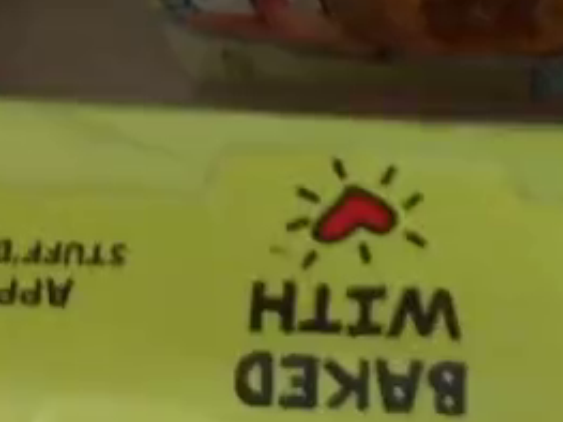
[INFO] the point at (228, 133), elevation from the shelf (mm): 151
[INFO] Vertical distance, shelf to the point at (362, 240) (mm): 152
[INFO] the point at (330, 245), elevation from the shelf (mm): 152
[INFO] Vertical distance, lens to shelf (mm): 310
